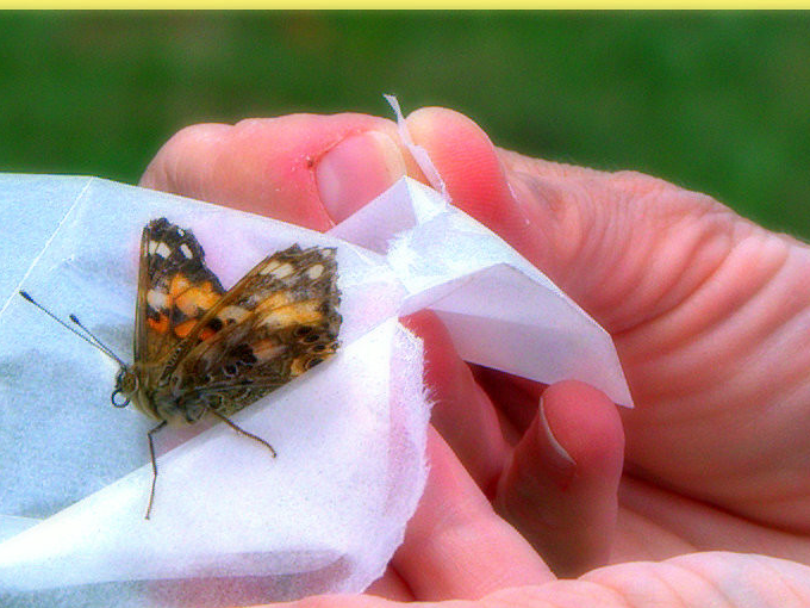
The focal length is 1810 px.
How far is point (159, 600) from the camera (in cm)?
28.0
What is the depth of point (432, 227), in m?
0.291
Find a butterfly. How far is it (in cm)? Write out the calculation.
Pixel: (218, 330)
Opposite edges: (118, 366), (337, 290)
Size in the image = sqrt((337 - 118)^2 + (366 - 290)^2) = 232 px
True size: about 3.7 cm
Distance = focal length * true size / size in the image = 1810 * 3.7 / 232 = 28.9 cm
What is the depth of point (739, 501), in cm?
37.4
